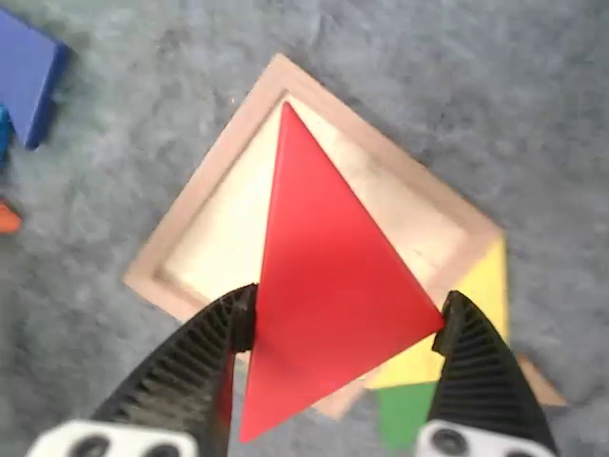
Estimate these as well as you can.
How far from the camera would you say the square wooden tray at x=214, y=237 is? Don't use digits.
twenty centimetres
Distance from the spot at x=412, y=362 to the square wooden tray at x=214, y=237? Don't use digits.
eleven centimetres
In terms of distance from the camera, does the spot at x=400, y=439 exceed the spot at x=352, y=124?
yes
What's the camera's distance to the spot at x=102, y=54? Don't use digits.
eighteen centimetres
